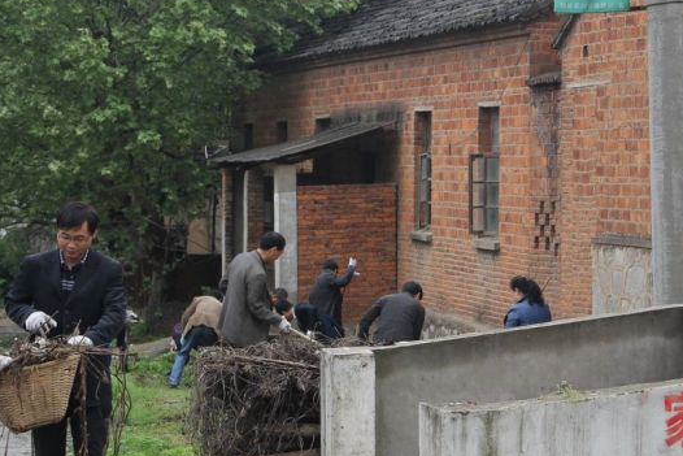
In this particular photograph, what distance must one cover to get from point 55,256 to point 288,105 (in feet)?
62.9

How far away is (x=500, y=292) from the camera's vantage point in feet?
68.0

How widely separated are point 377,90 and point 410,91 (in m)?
1.27

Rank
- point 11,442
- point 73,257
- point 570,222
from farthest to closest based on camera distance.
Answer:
point 570,222
point 11,442
point 73,257

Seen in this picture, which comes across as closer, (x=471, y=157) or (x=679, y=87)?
(x=679, y=87)

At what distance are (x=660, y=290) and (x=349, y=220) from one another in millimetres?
13842

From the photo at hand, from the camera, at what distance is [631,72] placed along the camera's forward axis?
16.3 m

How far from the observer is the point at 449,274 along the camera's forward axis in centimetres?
2231

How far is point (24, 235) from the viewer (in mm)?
28497

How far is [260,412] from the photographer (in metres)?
9.51

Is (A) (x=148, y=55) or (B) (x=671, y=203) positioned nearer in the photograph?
(B) (x=671, y=203)

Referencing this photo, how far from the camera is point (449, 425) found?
705 cm

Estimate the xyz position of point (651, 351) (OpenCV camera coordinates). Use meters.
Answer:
(1.88, 0.75, 10.18)

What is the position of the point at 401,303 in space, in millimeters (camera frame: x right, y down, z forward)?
(554, 691, 15334)

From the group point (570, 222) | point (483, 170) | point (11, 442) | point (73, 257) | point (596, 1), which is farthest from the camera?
point (483, 170)

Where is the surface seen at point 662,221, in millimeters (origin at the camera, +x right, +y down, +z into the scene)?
(1912, -39, 9956)

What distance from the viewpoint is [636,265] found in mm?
16074

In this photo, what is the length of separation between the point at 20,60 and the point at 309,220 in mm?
4776

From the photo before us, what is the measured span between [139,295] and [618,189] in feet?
40.5

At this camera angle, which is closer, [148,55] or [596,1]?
[596,1]

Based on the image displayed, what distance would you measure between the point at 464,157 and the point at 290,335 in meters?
9.49

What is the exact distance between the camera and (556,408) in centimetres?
705

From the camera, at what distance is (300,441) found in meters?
9.58
